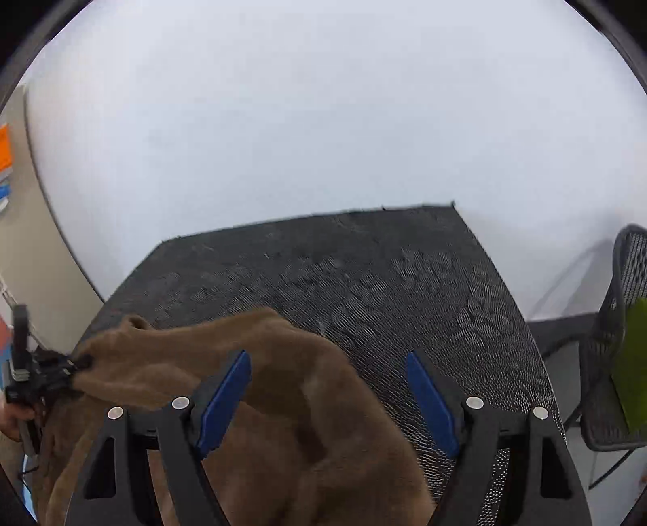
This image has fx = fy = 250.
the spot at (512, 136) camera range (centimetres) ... 33.6
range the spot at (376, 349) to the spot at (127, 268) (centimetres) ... 93.7
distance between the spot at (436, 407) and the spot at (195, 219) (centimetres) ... 65.2
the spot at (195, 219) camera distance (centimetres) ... 56.4
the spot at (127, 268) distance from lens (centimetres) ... 71.2
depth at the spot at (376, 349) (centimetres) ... 23.7
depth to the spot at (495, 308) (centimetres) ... 23.3
